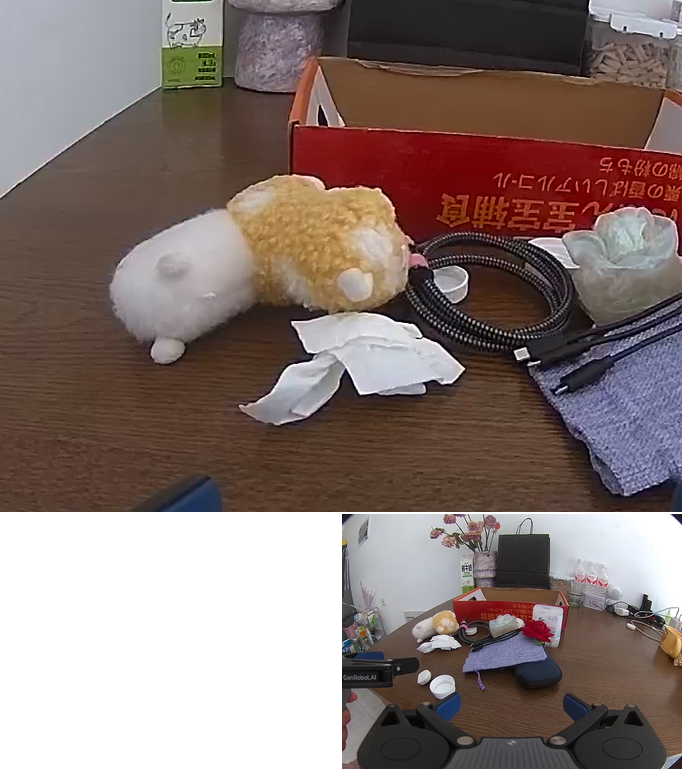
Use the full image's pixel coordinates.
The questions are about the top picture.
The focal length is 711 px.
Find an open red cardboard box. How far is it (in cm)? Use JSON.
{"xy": [502, 164], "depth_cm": 40.4}
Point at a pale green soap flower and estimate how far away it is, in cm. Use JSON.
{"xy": [620, 264], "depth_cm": 32.6}
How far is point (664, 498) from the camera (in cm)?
25.2
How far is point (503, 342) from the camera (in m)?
0.320
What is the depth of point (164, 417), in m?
0.266
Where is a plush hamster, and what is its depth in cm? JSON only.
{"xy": [255, 264], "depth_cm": 30.9}
